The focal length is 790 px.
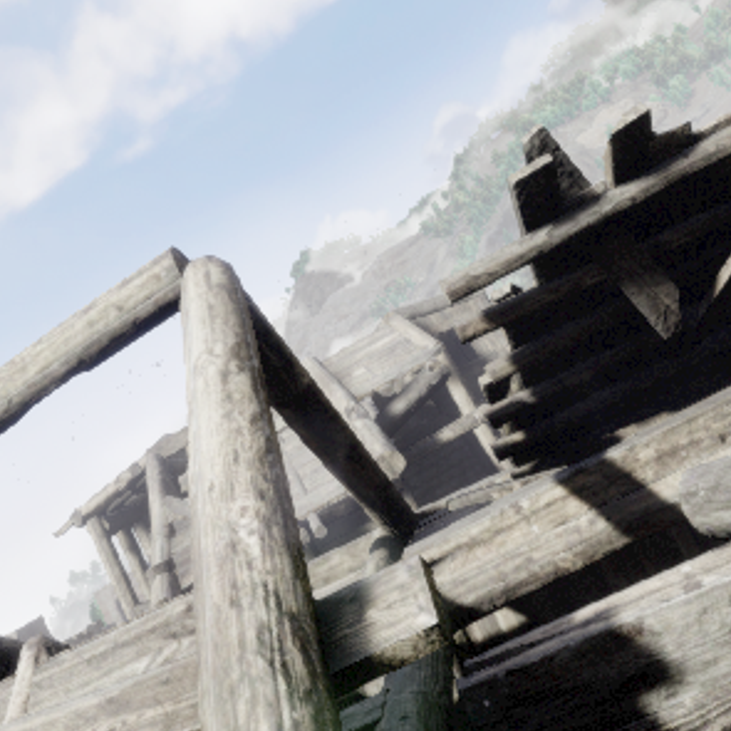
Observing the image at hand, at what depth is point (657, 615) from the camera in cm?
389

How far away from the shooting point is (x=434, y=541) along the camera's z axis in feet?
26.1

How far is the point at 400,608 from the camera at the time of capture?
3.06 metres

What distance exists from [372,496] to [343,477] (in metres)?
0.66

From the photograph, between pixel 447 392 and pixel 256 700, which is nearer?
pixel 256 700

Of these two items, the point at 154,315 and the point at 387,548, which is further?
the point at 387,548

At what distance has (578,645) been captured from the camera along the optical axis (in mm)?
3908

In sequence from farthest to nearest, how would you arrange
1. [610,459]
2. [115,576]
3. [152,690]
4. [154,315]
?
[115,576] → [610,459] → [154,315] → [152,690]

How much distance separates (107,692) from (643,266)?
5.91 metres

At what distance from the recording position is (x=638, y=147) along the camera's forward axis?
21.8 ft

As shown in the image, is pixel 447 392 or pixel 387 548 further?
pixel 447 392

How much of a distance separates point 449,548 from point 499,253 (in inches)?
116

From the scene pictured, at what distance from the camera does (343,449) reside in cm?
805

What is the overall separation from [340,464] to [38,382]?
10.8 ft

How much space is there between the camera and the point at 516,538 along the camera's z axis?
25.9 feet

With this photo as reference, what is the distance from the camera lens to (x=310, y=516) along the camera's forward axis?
14.3 meters

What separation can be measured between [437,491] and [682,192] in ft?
44.3

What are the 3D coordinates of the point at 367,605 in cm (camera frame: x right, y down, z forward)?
(-1, 94, 315)

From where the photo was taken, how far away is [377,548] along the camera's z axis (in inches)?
352

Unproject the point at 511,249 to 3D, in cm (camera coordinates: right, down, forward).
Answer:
(120, -98, 685)

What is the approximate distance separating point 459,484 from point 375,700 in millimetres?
15860

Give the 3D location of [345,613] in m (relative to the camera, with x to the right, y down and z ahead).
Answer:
(-0.09, 0.98, 3.17)

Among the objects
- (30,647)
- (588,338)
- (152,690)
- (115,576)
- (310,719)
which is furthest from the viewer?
(115,576)
